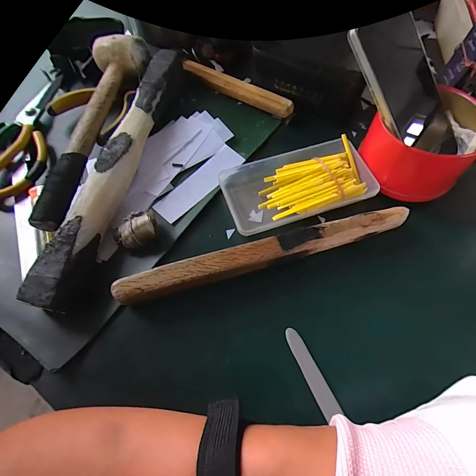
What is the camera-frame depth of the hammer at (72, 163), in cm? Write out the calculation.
Opposite edges: (129, 35), (33, 227)
Physical size across the line of sight ≈ 24.0 cm
Size in the image = √((129 - 33)² + (227 - 35)²) = 215 px
Focal length ≈ 280 px
Distance = focal length × physical size / size in the image = 280 × 24.0 / 215 = 31.3 cm
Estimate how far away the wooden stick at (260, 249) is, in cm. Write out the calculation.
Opposite edges: (110, 294), (408, 214)
Physical size across the line of sight ≈ 28.5 cm
Size in the image = √((408 - 110)² + (294 - 214)²) = 309 px
Distance = focal length × physical size / size in the image = 280 × 28.5 / 309 = 25.8 cm
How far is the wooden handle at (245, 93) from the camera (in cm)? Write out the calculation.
Opposite edges: (182, 65), (292, 113)
Physical size across the line of sight ≈ 15.3 cm
Size in the image = √((292 - 182)² + (113 - 65)²) = 120 px
Distance = focal length × physical size / size in the image = 280 × 15.3 / 120 = 35.7 cm
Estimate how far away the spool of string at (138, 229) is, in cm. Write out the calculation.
Opposite edges: (115, 231), (156, 231)
Physical size across the line of sight ≈ 4.0 cm
Size in the image = 156 - 115 = 41 px
Distance = focal length × physical size / size in the image = 280 × 4.0 / 41 = 27.3 cm
